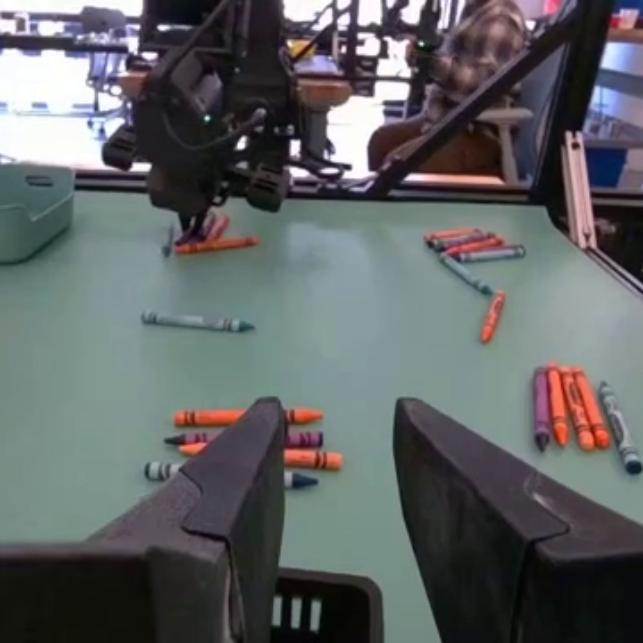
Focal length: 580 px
Q: Someone behind the camera is looking at the grey-blue crayon at column 631, row 461. Which way should they turn their head to see the thin orange-red crayon at column 206, row 417, left or right?
A: left
Q: Would sliding the grey-blue crayon at column 631, row 461 a little leftward in the image bring it nearer to the thin orange-red crayon at column 206, row 417?
A: yes
